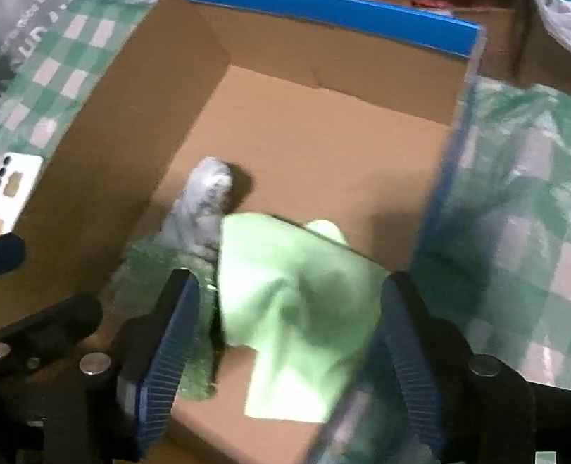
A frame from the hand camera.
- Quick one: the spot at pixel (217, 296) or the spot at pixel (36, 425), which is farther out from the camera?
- The spot at pixel (217, 296).
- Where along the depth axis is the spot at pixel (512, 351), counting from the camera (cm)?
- Approx. 23.8 centimeters.
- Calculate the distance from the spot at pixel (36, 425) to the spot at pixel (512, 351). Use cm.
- Approx. 25.5 centimeters.
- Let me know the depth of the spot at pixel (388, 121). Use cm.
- Approx. 31.0 centimeters.
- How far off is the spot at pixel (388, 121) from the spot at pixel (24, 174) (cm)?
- Approx. 38.0 centimeters.
